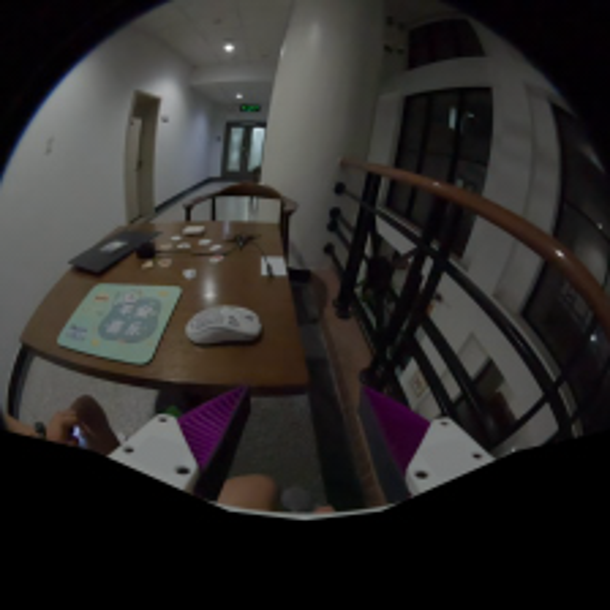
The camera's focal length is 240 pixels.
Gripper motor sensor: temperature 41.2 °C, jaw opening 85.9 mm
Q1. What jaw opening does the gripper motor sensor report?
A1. The sensor reports a jaw opening of 85.9 mm.

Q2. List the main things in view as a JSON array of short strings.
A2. ["table", "computer mouse", "mouse pad", "flat dark object", "small pale pieces", "chair", "railing", "column", "doorway", "exit sign", "windows", "gripper fingers"]

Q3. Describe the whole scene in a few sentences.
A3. A table stands in an indoor hallway, with a computer mouse, a mouse pad and several small items on it. A chair is at the far end, and a railing runs along the right side near some dark windows. Two gripper fingers reach in from the bottom, and part of a person is visible at the lower left.

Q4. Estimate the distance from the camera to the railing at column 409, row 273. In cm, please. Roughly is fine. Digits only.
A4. 78

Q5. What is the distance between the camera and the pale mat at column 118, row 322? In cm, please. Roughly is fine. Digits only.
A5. 34

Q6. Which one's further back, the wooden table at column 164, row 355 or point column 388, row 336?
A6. point column 388, row 336

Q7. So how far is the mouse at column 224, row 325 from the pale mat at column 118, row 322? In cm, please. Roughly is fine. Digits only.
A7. 23

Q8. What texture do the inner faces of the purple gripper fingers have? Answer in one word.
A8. Ridged

